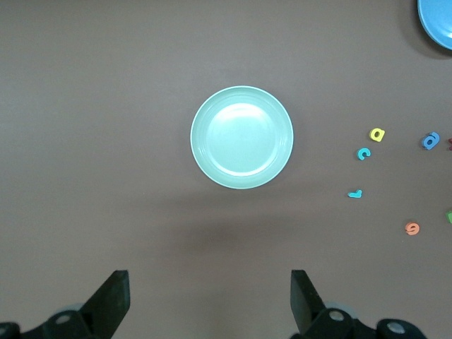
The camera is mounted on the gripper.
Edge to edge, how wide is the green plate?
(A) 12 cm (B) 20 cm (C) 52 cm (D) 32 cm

B

